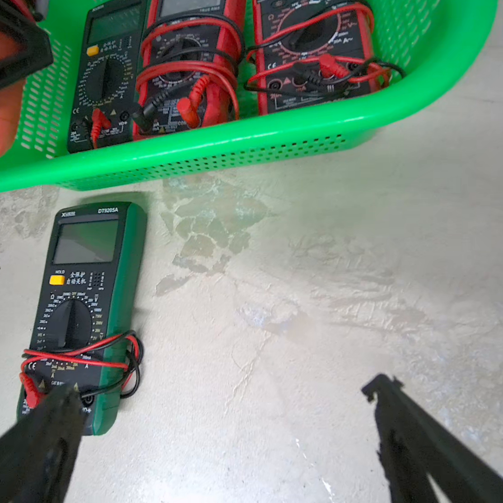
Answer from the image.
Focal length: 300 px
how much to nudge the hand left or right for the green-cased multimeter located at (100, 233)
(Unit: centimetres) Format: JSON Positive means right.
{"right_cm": -11.2}
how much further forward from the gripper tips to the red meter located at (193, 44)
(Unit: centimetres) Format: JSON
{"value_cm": 22.1}
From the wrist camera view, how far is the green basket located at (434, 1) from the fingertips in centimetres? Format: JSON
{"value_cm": 22.2}
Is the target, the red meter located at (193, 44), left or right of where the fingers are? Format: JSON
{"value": "left"}
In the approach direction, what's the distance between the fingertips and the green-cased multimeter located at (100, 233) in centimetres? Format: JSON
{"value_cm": 17.5}
